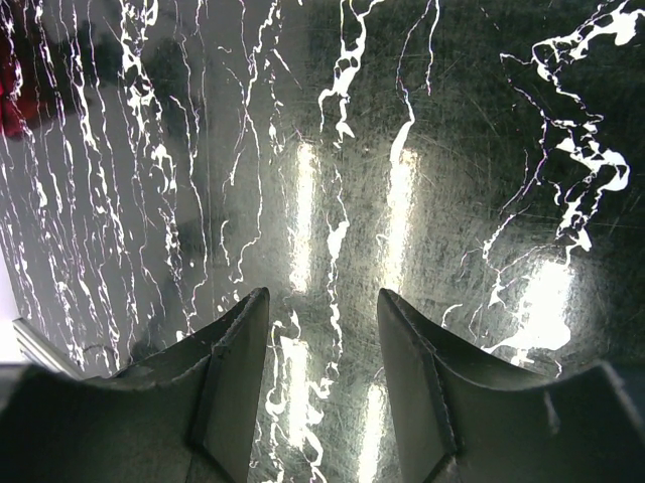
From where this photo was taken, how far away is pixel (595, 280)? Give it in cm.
Around 17.8 cm.
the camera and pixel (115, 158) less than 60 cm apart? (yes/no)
Yes.
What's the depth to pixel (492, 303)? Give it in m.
Around 0.209 m.
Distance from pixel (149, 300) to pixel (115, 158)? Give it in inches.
Around 6.1 in.
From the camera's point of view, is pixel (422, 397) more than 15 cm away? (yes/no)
No.
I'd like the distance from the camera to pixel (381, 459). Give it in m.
Around 0.290 m.
